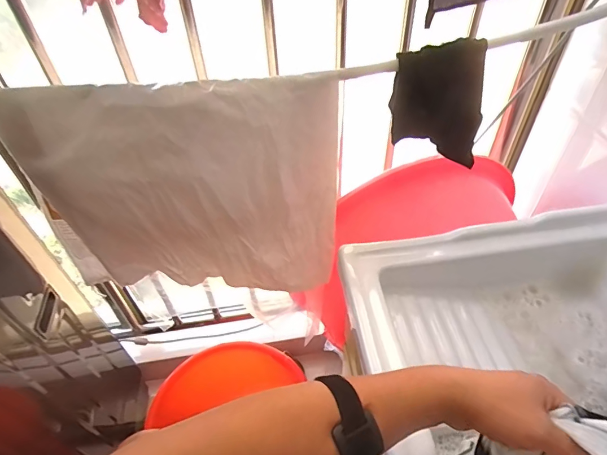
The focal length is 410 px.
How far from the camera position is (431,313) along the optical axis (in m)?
0.613

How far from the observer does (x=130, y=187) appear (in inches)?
24.54

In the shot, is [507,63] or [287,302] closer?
[507,63]

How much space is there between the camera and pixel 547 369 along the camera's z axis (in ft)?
1.864

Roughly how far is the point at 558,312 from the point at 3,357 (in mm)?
1307

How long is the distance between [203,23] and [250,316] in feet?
2.611

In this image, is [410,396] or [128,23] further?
[128,23]

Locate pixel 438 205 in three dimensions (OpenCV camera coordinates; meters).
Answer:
(0.279, -0.046, 0.839)

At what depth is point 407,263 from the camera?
24.15 inches

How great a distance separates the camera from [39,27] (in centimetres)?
66.5

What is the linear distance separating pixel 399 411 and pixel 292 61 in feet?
1.862

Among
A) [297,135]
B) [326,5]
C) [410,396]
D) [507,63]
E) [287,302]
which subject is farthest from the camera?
[287,302]

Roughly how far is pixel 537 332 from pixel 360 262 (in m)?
0.286

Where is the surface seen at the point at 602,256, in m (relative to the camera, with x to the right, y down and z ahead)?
(0.458, 0.044, 0.617)

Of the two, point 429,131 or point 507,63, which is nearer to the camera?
point 429,131

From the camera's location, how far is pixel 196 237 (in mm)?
678

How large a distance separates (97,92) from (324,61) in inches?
14.33

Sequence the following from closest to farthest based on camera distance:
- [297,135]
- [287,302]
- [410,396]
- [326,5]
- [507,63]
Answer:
[410,396]
[297,135]
[326,5]
[507,63]
[287,302]

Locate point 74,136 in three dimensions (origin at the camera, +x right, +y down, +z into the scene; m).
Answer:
(-0.308, -0.122, 0.566)

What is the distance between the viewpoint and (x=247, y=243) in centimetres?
69.0

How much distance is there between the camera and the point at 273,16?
628 mm

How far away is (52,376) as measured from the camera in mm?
1216

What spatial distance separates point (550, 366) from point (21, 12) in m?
0.912
